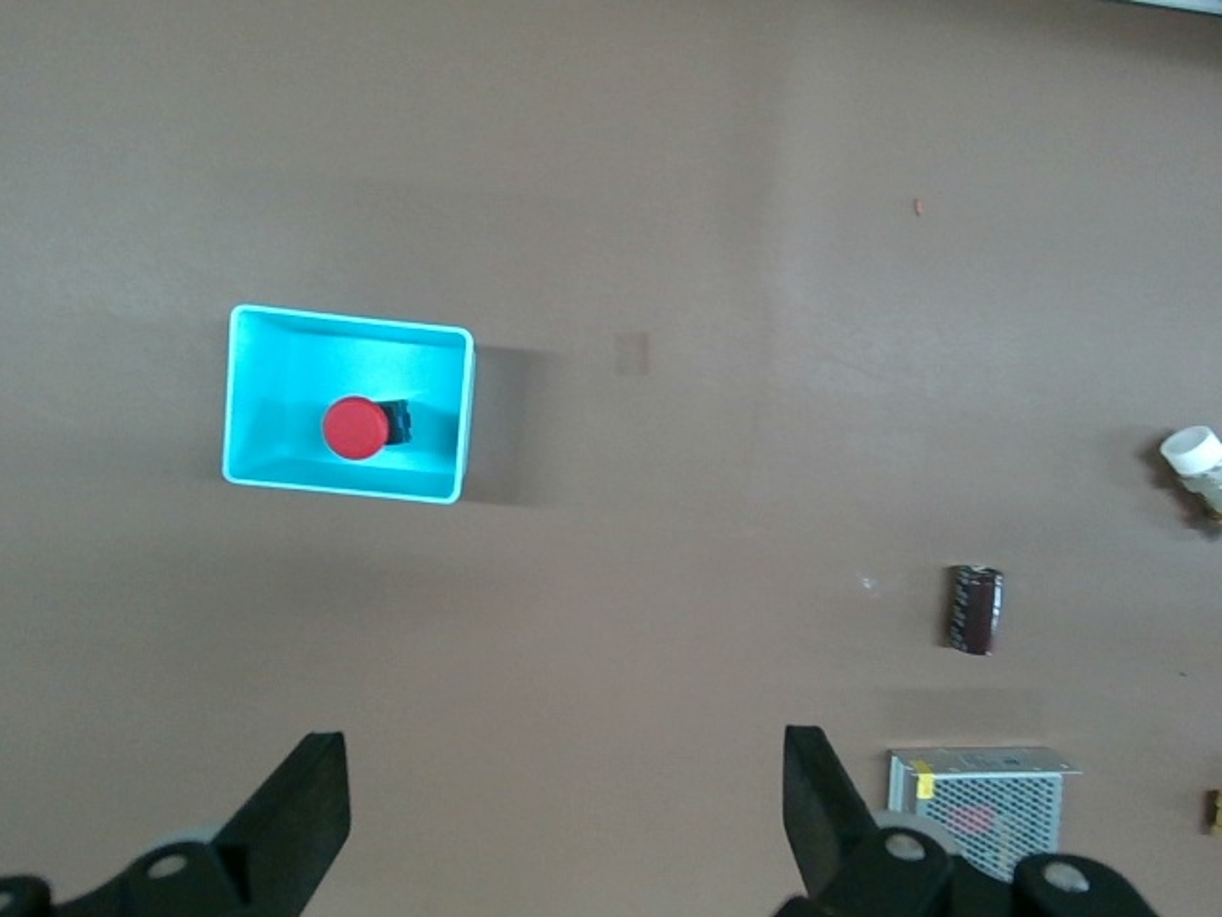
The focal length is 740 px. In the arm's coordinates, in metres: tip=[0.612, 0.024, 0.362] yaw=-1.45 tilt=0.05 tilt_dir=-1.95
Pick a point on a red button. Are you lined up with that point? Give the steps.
Red button: pixel (354, 425)
Going straight down, the gripper lands at: (578, 494)
Gap right in the image ≈ -0.133 m
Gap up in the image ≈ 0.057 m
Image right, in the arm's axes = (cos(yaw), sin(yaw)) = (cos(-1.45), sin(-1.45)) = (0.121, -0.993)
Image up, in the arm's axes = (-sin(yaw), cos(yaw)) = (0.993, 0.121)
Move = gap right * image right + gap up * image up = -0.133 * (0.121, -0.993) + 0.057 * (0.993, 0.121) = (0.041, 0.139) m
Goal = tip + move = (0.612, 0.024) + (0.041, 0.139) = (0.653, 0.163) m
Distance to move = sqrt(0.041^2 + 0.139^2) = 0.145 m
Lined up (within 0.02 m)? 0.145 >= 0.02, so no
